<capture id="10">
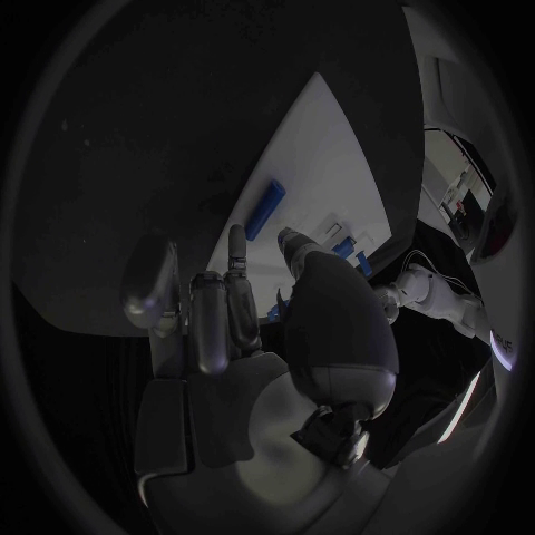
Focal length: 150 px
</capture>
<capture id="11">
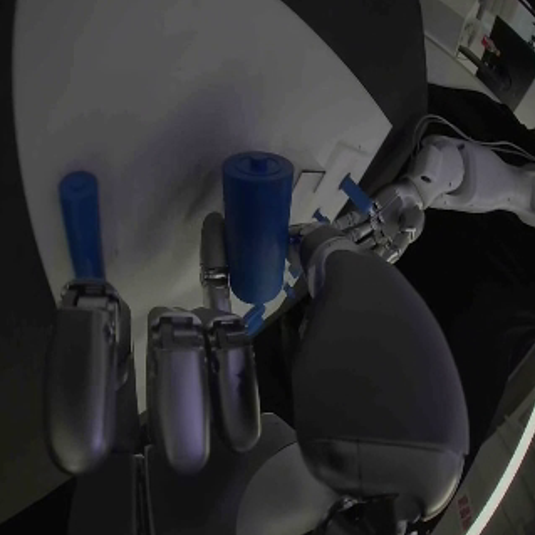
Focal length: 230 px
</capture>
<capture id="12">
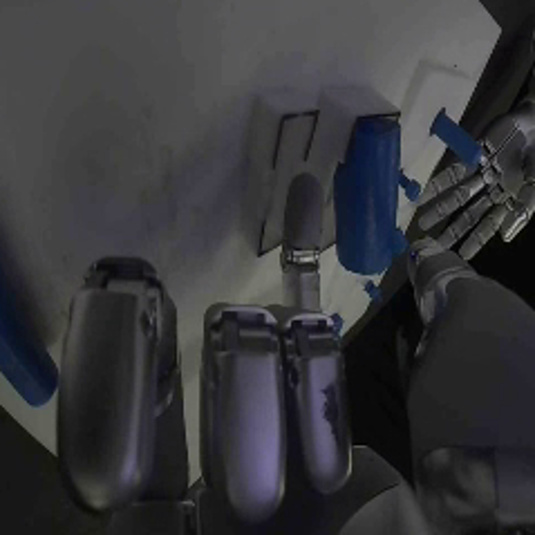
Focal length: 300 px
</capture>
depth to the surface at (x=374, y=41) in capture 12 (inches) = 4.6
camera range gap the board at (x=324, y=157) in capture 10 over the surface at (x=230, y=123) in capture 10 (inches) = 1.0
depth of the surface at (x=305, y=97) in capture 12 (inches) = 4.2
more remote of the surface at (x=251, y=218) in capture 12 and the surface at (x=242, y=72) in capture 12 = surface at (x=251, y=218) in capture 12
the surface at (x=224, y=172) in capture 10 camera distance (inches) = 3.9
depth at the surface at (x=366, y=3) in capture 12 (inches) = 3.9
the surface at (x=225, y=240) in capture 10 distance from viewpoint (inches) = 5.4
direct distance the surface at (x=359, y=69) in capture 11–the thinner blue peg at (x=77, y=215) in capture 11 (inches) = 7.8
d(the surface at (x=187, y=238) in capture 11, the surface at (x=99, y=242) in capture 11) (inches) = 2.4
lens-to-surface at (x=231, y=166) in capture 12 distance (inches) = 4.4
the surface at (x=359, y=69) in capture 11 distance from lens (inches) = 5.8
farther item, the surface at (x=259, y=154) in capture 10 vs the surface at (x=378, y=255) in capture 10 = surface at (x=378, y=255) in capture 10
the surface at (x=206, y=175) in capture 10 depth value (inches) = 3.8
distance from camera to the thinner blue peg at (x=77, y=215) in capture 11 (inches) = 2.5
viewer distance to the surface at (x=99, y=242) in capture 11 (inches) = 3.1
